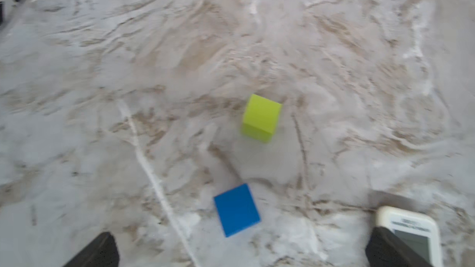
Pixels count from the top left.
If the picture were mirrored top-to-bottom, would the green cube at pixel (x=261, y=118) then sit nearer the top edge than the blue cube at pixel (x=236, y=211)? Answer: no
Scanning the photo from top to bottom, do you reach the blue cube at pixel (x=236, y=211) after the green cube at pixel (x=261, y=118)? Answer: yes
